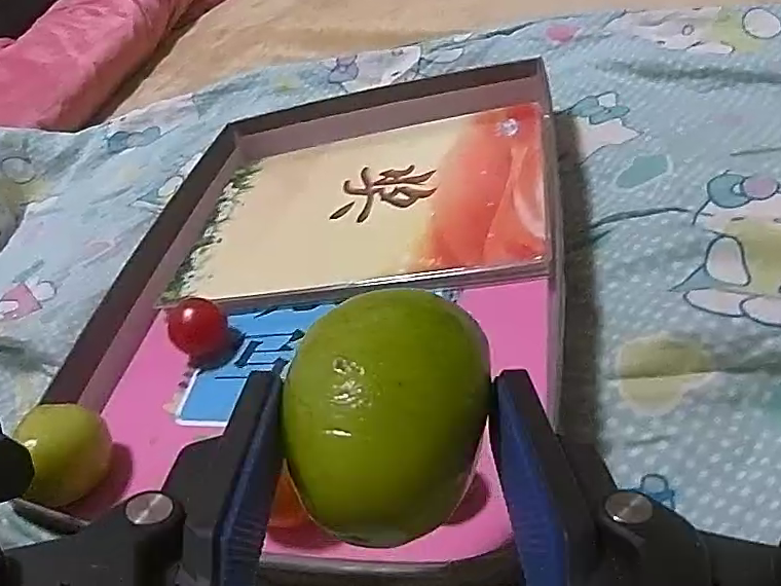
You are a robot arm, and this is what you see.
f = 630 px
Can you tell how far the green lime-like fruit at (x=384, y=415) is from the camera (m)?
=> 0.101 metres
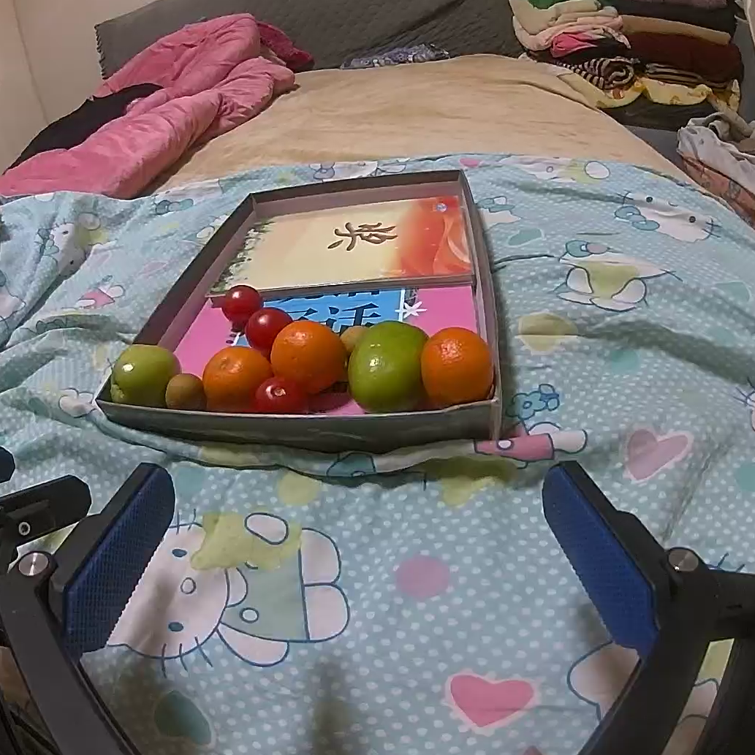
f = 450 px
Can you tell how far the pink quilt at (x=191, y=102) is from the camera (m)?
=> 0.862 metres
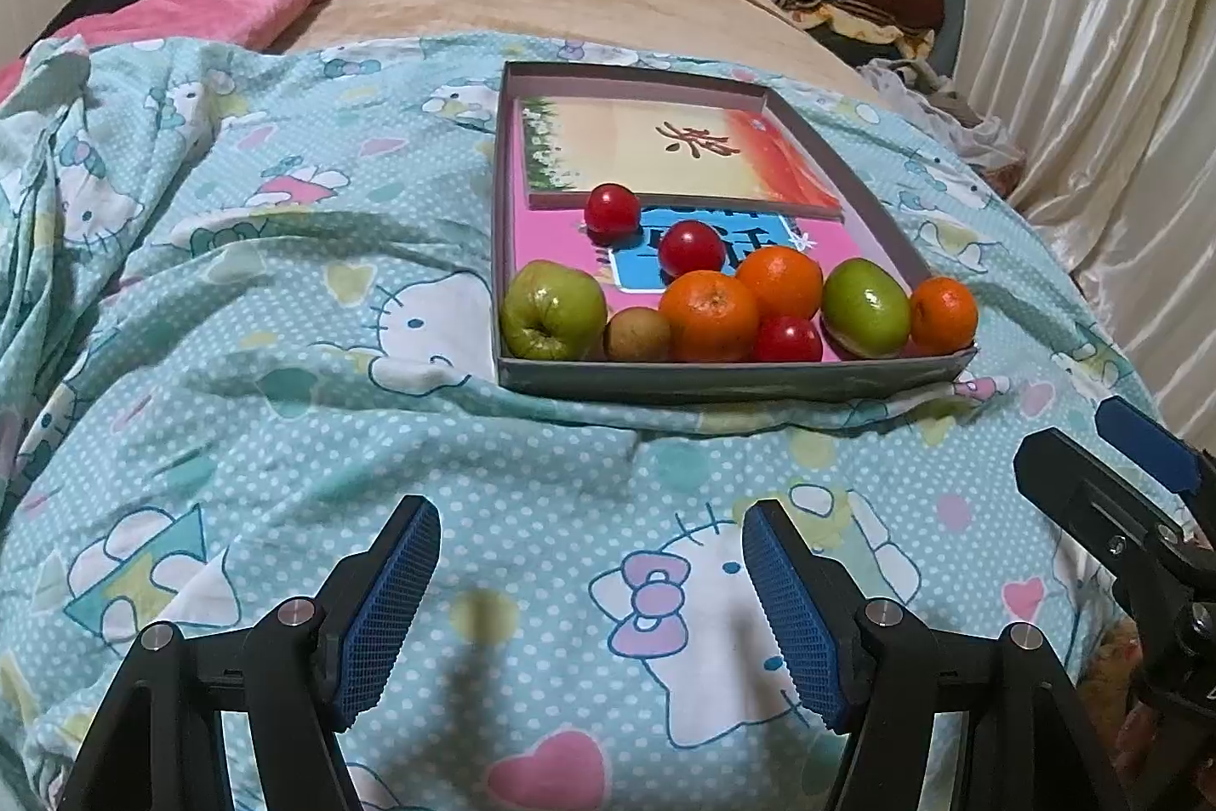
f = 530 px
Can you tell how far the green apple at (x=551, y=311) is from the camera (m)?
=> 0.177 metres
